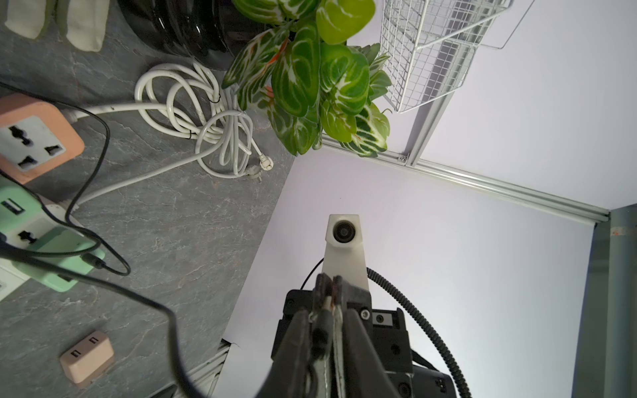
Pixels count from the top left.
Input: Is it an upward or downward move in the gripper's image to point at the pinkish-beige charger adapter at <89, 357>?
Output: Down
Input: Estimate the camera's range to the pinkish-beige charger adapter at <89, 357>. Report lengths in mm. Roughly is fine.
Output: 283 mm
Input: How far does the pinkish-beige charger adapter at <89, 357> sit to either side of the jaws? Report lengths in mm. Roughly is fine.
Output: 294 mm to the left
